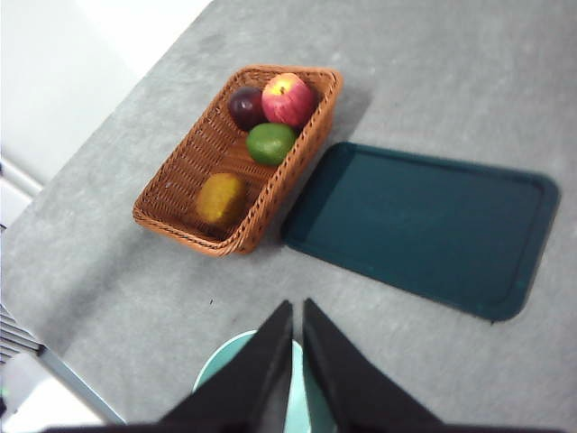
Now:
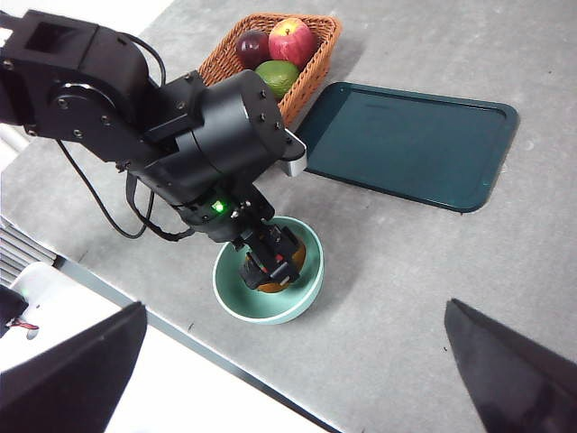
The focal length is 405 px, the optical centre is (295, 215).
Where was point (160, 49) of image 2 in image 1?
[156, 100]
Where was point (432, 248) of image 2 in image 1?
[456, 371]
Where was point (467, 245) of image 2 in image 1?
[501, 370]
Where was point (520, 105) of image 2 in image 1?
[561, 174]
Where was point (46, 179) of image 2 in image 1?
[36, 252]
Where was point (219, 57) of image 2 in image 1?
[211, 117]
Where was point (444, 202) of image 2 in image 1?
[470, 307]
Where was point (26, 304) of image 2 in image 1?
[4, 407]
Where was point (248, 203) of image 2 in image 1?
moved
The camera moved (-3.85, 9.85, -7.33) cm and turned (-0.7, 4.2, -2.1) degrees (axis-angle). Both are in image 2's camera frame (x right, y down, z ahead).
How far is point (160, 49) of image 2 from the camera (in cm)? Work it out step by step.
Match in image 1: (156, 100)
Lens distortion: small
Without the rotation = (156, 100) rotated by (0.7, -4.2, 2.1) degrees = (126, 86)
Shift in y = 86 − 49 = 37 px
Pixels from centre = 86 − 215 = -129 px
Depth = (focal length × move down − pixels from centre × move ahead) / shift = (405 × 9.85 − (-129) × (-7.33)) / 37 = (3989.25 − 945.57) / 37 = 3043.68 / 37 = 82.3 cm
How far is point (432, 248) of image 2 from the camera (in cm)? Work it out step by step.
Match in image 1: (456, 371)
Lens distortion: small
Without the rotation = (456, 371) rotated by (0.7, -4.2, 2.1) degrees = (416, 367)
Shift in y = 367 − 248 = 119 px
Pixels from centre = 367 − 215 = 152 px
Depth = (focal length × move down − pixels from centre × move ahead) / shift = (405 × 9.85 − 152 × (-7.33)) / 119 = (3989.25 − (-1114.16)) / 119 = 5103.41 / 119 = 42.9 cm
